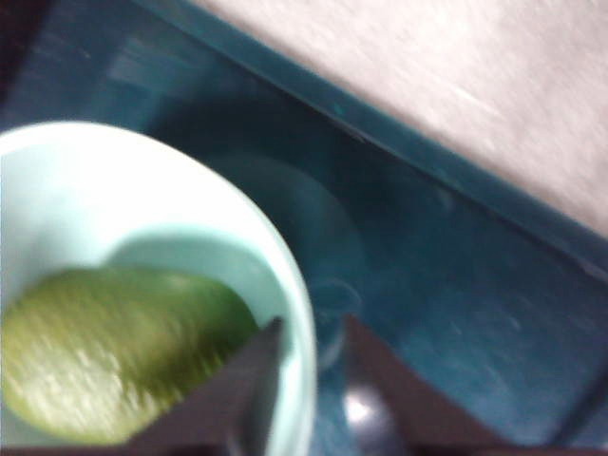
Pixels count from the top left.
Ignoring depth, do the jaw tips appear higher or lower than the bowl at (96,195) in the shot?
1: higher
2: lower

2

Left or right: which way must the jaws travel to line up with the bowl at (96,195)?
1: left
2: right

1

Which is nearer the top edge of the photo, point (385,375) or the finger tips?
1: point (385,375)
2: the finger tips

2

